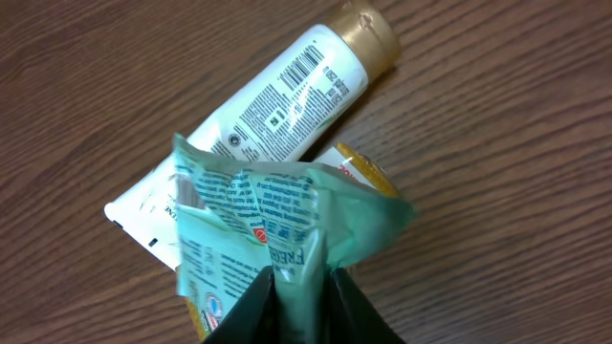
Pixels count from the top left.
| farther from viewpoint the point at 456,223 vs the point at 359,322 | the point at 456,223 |
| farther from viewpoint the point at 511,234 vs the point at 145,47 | the point at 145,47 |
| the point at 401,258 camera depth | 7.9 in |
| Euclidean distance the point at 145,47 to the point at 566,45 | 11.6 in |
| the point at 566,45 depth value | 7.5 in |
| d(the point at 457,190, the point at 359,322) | 6.3 in |
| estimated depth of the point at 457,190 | 7.7 in |
